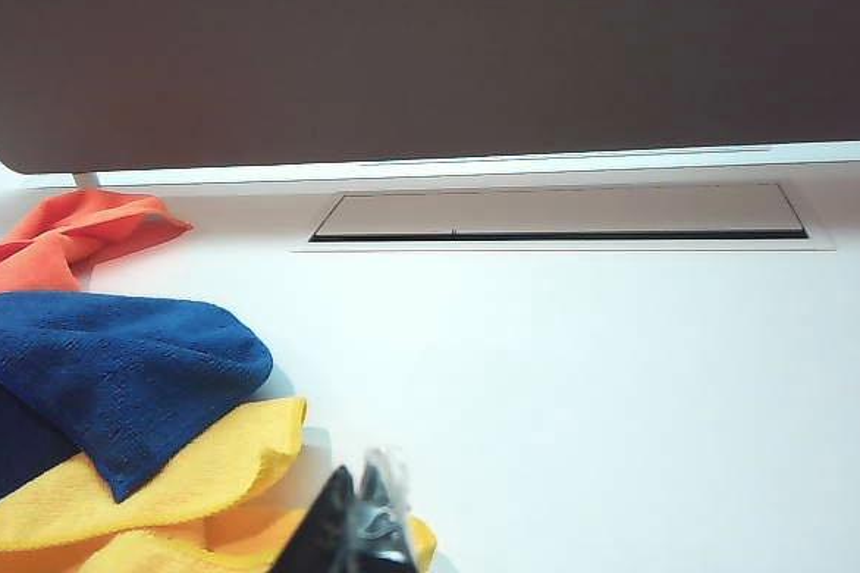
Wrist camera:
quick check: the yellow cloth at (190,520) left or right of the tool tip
left

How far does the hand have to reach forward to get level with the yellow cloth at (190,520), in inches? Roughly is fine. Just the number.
4

